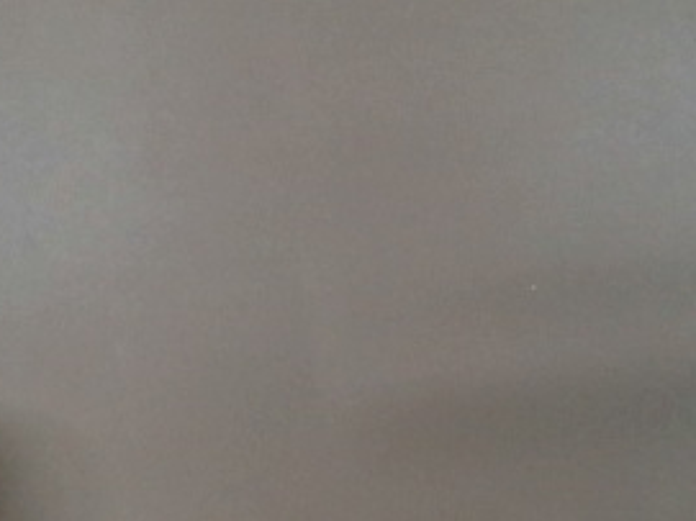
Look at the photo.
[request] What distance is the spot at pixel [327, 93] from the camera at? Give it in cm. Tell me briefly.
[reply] From where the picture was taken, the spot at pixel [327, 93] is about 62.0 centimetres away.
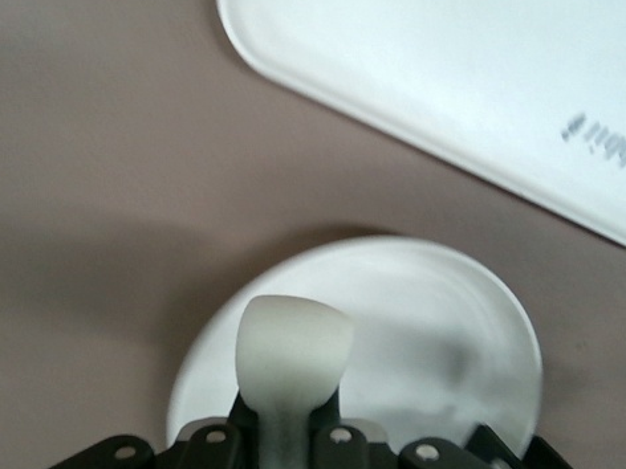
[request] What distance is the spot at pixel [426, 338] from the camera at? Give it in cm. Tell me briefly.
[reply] From where the picture was taken, the spot at pixel [426, 338] is about 28.4 centimetres away.
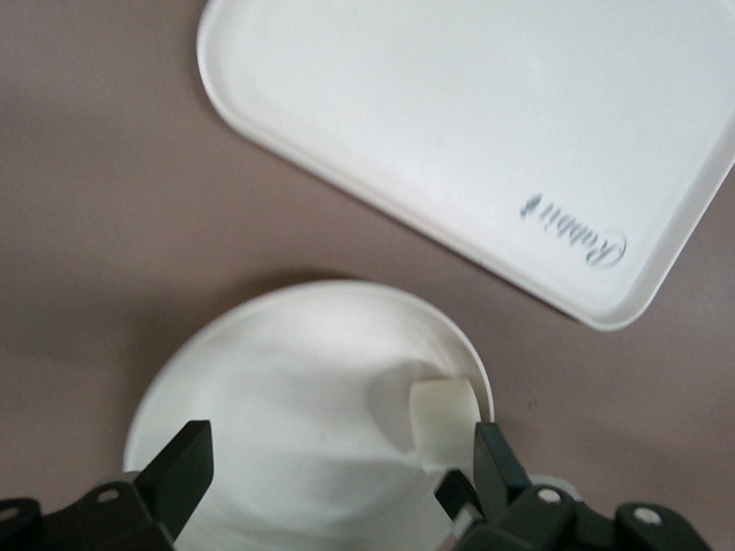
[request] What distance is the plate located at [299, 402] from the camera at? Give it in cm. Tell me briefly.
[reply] From where the picture was taken, the plate located at [299, 402] is about 24.8 centimetres away.
